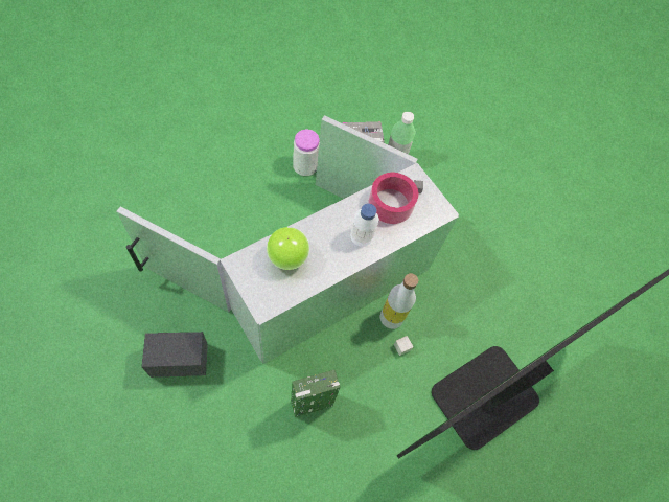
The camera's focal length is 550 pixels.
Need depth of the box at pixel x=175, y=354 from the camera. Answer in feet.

3.9 feet

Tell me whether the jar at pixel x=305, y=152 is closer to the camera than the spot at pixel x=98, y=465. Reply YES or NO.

NO

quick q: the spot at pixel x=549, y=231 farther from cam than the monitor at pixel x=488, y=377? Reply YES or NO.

YES

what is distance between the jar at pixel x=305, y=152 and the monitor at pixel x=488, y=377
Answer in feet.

2.4 feet

